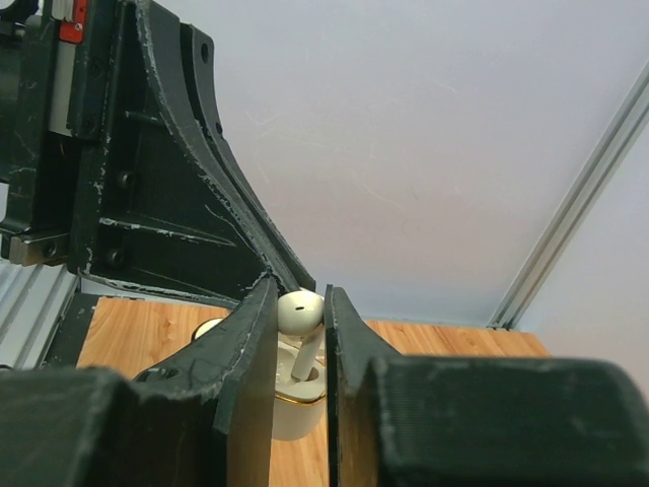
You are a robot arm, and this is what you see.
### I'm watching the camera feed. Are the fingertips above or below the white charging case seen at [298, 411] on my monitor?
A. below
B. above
B

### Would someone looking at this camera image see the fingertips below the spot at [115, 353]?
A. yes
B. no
B

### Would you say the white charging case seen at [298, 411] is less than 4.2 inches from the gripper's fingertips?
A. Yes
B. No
A

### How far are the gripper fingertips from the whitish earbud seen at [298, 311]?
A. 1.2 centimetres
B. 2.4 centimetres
A

